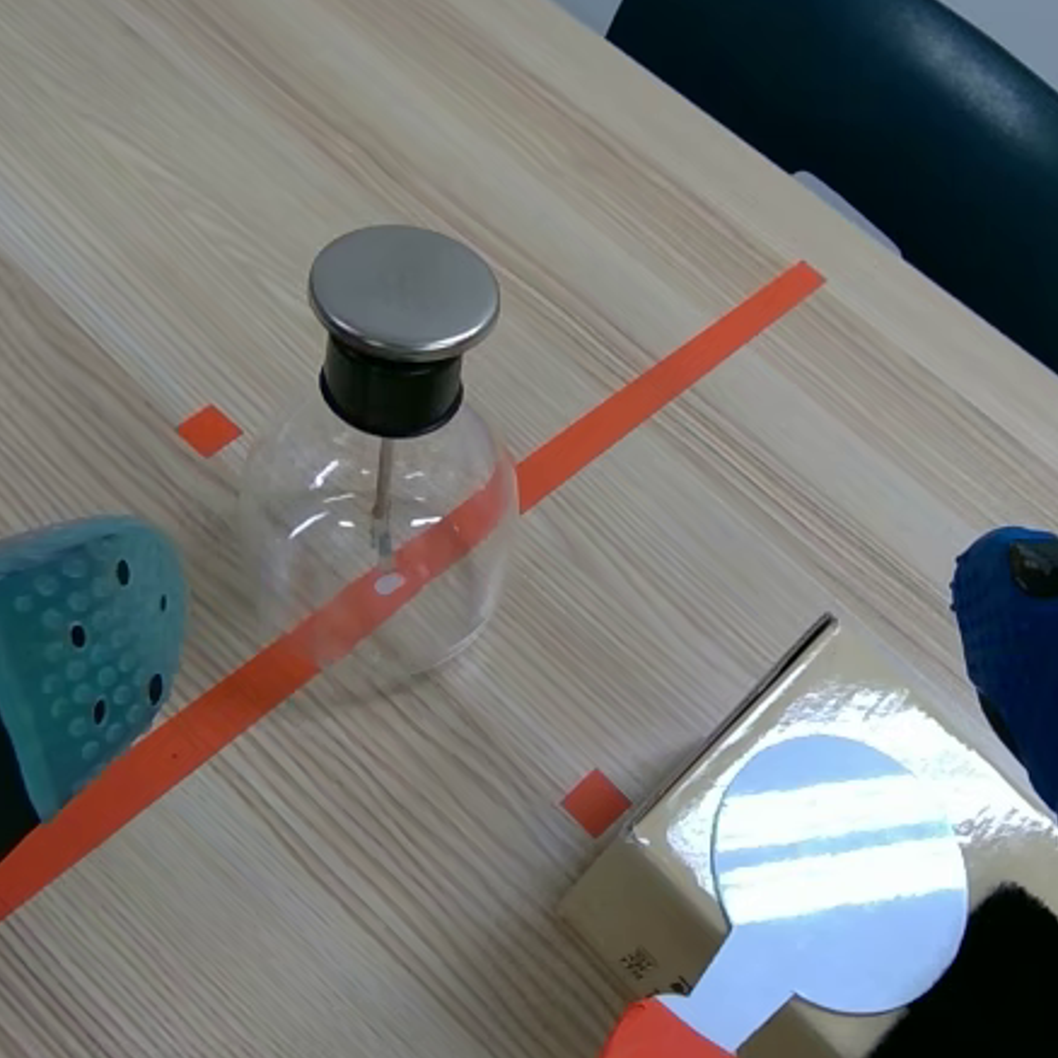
[request] How wide do my fingers need to spread to hold the metal cap?
a: 0.029 meters
b: 0.050 meters
[reply] b
[request] What's the range from the camera to the metal cap?
a: 0.140 meters
b: 0.254 meters
c: 0.463 meters
[reply] b
